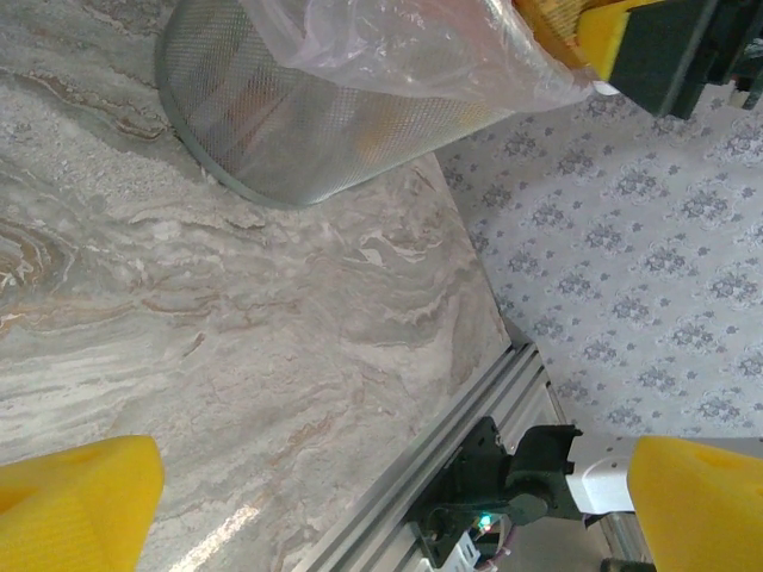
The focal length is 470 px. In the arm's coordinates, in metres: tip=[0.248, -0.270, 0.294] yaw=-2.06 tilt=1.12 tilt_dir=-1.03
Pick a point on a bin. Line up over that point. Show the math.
Bin: at (298, 119)
Where the gripper would land: (43, 486)
Error right in the image ≈ 0.068 m
Error up in the image ≈ 0.247 m
Image right, in the arm's axes = (cos(yaw), sin(yaw)) = (cos(-2.06), sin(-2.06)) = (-0.470, -0.883)
Image up, in the arm's axes = (-sin(yaw), cos(yaw)) = (0.883, -0.470)
Move = error right × image right + error up × image up = 0.068 × (-0.470, -0.883) + 0.247 × (0.883, -0.470) = (0.186, -0.176) m
Goal = tip + move = (0.248, -0.270) + (0.186, -0.176) = (0.434, -0.446) m
Length of the move = √(0.186² + (-0.176)²) = 0.256 m
Lined up before moving (within 0.02 m)? 0.256 ≥ 0.02, so no
